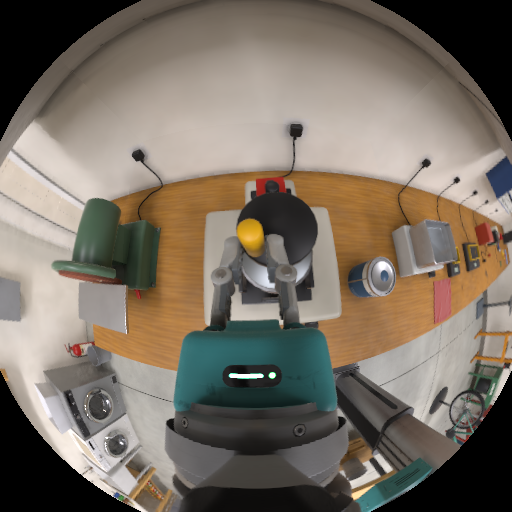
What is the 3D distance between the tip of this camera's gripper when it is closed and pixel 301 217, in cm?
5.6

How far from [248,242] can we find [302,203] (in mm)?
76

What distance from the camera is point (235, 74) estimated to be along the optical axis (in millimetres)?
223

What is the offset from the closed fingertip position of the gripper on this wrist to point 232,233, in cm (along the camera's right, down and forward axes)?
(-5.7, -5.4, 29.5)

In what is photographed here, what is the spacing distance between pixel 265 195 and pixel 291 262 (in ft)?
0.218

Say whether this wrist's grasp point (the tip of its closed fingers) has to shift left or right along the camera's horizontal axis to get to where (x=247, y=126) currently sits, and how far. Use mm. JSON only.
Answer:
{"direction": "left", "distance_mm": 23}

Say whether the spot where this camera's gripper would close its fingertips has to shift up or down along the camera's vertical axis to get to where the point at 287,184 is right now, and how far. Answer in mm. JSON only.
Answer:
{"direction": "up", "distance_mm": 138}

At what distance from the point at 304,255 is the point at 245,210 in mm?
65

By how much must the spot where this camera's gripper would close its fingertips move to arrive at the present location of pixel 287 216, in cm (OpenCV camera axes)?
(2.9, -3.2, 2.2)

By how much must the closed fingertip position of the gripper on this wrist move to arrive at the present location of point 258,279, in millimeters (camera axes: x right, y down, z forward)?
(5, 33, 103)

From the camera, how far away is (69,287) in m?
1.145

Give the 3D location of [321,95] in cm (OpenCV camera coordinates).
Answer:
(16.9, -41.4, 27.1)

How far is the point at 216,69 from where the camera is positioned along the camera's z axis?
0.203 metres

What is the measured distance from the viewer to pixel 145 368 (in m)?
1.201

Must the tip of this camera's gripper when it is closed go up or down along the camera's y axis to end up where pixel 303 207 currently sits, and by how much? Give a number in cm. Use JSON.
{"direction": "up", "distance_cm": 4.2}

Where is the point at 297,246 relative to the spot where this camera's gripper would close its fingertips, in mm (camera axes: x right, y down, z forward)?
(35, -6, 15)

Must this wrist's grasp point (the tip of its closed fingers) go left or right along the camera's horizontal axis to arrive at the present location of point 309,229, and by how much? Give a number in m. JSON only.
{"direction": "right", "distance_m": 0.047}

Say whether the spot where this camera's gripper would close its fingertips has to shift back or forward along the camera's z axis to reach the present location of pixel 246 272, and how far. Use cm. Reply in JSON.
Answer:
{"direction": "forward", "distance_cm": 10.7}

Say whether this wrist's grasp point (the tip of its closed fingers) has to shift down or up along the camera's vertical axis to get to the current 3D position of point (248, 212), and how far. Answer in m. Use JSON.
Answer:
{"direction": "up", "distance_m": 0.037}

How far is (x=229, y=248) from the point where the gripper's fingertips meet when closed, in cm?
1.8
